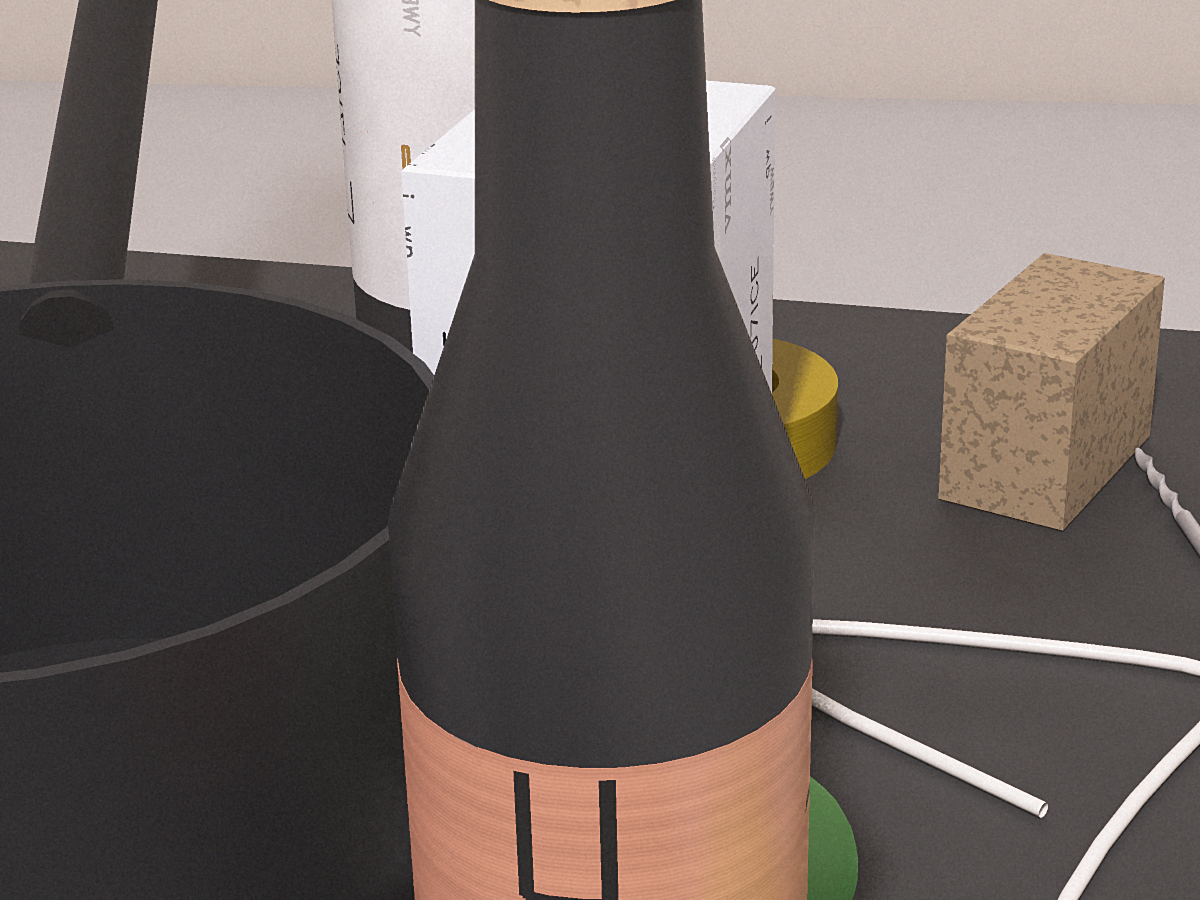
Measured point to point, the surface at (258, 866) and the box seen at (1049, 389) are 26.4 centimeters apart.
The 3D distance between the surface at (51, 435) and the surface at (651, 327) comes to 27.0 centimeters.
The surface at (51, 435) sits 52.8 centimeters from the camera.
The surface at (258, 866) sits 40.4 centimeters from the camera.
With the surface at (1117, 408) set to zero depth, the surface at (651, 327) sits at -31.9 centimeters.
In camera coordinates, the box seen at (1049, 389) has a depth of 58.1 centimeters.
